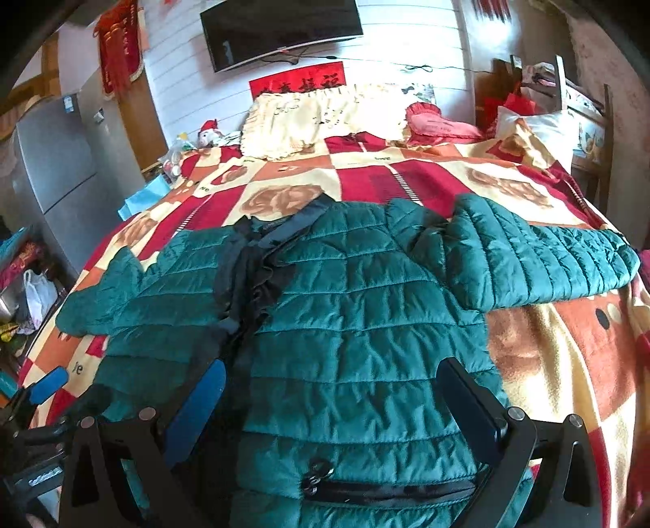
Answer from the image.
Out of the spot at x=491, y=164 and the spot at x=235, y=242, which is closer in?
Going with the spot at x=235, y=242.
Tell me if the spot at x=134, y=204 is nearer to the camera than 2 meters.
Yes.
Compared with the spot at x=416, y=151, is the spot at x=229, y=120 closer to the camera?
No.
